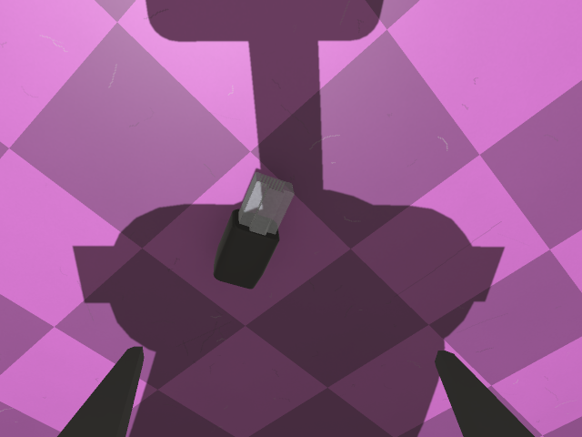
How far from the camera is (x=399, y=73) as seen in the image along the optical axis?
0.429 feet

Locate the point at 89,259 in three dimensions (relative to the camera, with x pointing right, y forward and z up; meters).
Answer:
(-0.067, 0.151, -0.013)

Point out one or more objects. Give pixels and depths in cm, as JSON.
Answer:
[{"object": "plug", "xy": [253, 232], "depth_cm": 13.8}]

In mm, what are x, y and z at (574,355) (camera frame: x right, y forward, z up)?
(113, 199, -55)

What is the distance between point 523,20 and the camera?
12.7 centimetres

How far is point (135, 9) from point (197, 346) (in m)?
0.12

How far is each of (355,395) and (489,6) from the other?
0.492 ft

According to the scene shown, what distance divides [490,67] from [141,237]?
0.373 feet

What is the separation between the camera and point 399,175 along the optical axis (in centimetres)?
14.7

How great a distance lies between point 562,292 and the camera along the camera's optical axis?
180mm

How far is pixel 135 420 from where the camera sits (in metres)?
0.19

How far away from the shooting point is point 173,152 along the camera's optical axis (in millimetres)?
135

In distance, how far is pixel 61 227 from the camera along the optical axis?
0.14 metres

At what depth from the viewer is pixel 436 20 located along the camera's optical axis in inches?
4.91

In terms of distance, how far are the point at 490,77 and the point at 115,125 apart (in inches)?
4.13
